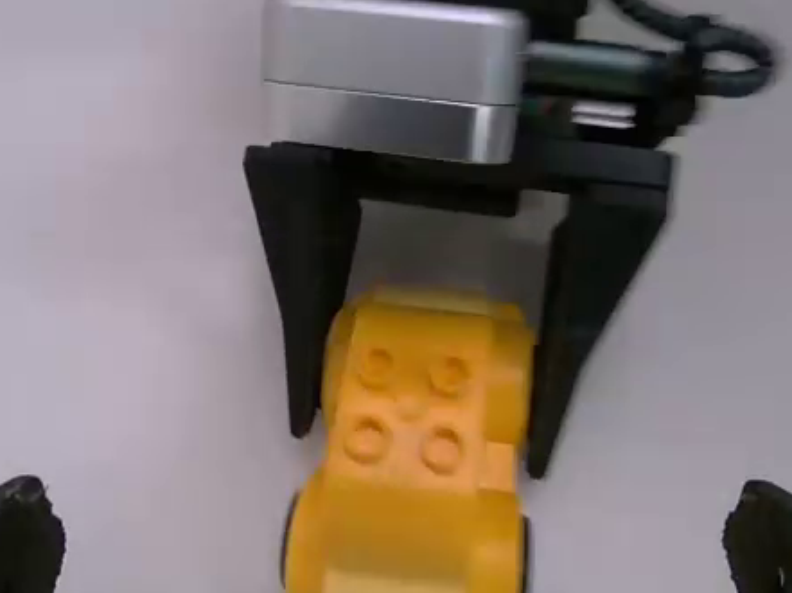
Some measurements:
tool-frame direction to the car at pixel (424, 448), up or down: Down.
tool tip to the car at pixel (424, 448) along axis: 5.6 cm.
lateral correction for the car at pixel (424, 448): 0.8 cm right.
